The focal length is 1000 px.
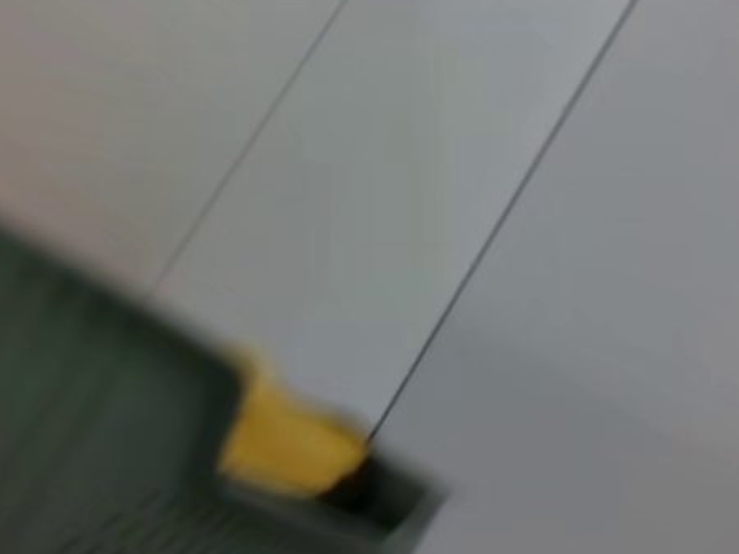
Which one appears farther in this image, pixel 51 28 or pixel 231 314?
pixel 231 314

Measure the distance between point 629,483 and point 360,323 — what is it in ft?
0.919

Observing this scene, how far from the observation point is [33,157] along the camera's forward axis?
554 millimetres

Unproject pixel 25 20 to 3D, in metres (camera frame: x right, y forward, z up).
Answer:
(-0.178, 0.515, 0.133)

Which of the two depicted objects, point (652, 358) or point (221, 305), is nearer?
point (221, 305)

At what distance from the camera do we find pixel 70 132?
0.567 metres

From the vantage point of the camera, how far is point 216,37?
24.71 inches

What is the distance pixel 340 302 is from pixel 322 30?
0.847 feet

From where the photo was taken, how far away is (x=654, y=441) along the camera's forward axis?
927mm

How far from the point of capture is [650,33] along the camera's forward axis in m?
1.076

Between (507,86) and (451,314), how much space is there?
233 millimetres

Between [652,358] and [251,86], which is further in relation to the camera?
[652,358]

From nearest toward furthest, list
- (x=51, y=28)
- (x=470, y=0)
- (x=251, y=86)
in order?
1. (x=51, y=28)
2. (x=251, y=86)
3. (x=470, y=0)

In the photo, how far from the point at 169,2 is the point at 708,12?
685mm

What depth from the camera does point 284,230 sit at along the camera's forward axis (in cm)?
76.6

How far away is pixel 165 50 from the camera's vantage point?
59.8cm

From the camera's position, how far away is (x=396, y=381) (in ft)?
3.290

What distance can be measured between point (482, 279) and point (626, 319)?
0.145 meters

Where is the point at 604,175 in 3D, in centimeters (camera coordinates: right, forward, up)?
(24.0, 103.2, 10.4)

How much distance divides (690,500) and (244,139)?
515 mm

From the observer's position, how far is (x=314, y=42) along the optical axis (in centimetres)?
70.7

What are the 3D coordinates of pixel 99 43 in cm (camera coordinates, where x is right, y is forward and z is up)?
(-15.1, 55.9, 13.1)

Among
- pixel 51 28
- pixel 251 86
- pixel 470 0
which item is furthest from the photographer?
pixel 470 0
